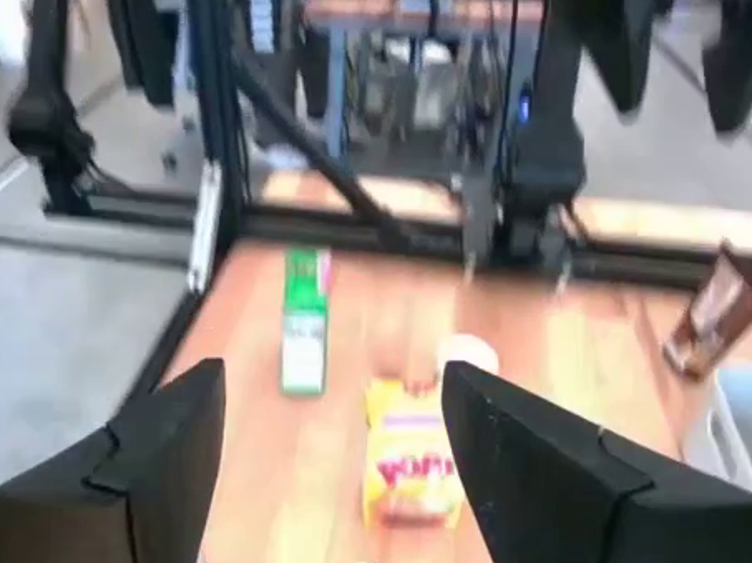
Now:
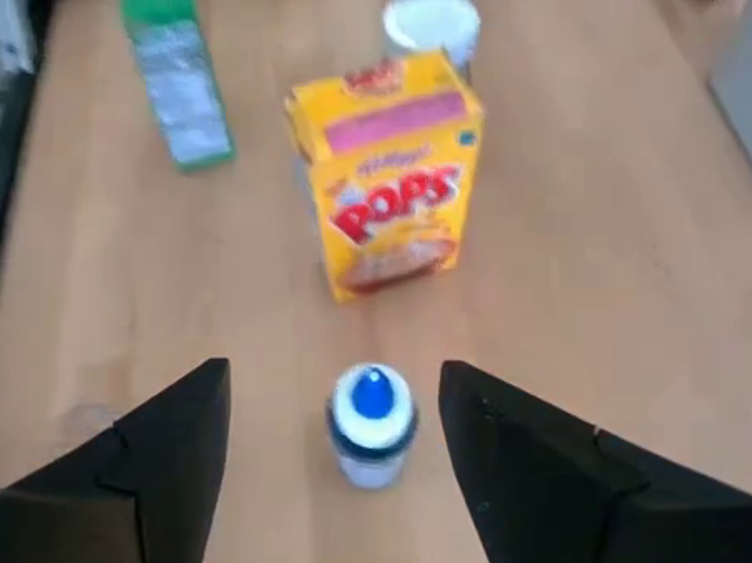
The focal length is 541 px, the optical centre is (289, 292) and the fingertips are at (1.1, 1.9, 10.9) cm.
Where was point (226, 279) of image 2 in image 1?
[293, 478]
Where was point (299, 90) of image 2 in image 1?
[375, 381]
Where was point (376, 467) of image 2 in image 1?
out of view
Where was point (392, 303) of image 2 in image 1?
[404, 537]
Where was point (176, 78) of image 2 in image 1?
[302, 341]
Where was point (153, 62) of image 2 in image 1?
[293, 330]
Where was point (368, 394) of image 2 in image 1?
out of view
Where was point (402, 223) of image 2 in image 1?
[421, 483]
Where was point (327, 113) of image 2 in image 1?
[388, 406]
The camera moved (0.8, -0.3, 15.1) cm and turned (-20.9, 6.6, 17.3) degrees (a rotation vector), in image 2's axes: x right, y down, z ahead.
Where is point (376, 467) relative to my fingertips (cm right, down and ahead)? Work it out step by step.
Match in image 1: out of view, so can't triangulate
Depth by eye ≈ 21.7 cm
Right of the camera = (x - centre x) * depth / focal length = (376 - 289) * 21.7 / 541 = 3.5 cm
Down from the camera = (y - centre y) * depth / focal length = (467 - 292) * 21.7 / 541 = 7.0 cm
From the fingertips = (right, down, depth) - fingertips = (3.5, 7.0, 21.7) - (1.1, 1.9, 10.9) = (2.4, 5.1, 10.8) cm
Between the fingers? no
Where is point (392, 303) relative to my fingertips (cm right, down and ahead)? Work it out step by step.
Match in image 1: (404, 537)
Lens distortion: small
Corrected for the turn = (404, 537) rotated by (20.9, -6.6, -17.3) degrees = (367, 294)
Disparity in x = 367 - 392 = -25 px
Pixels from centre = 367 - 289 = 78 px
Depth = (focal length * move right - pixels from centre * move ahead) / disparity = (541 * 0.8 - 78 * 15.1) / (-25) = (432.8 - 1177.8) / (-25) = -745 / (-25) = 29.8 cm
Right of the camera = (x - centre x) * depth / focal length = (392 - 289) * 29.8 / 541 = 5.7 cm
Down from the camera = (y - centre y) * depth / focal length = (303 - 292) * 29.8 / 541 = 0.6 cm
From the fingertips = (right, down, depth) - fingertips = (5.7, 0.6, 29.8) - (1.1, 1.9, 10.9) = (4.6, -1.3, 18.9) cm
Between the fingers? no
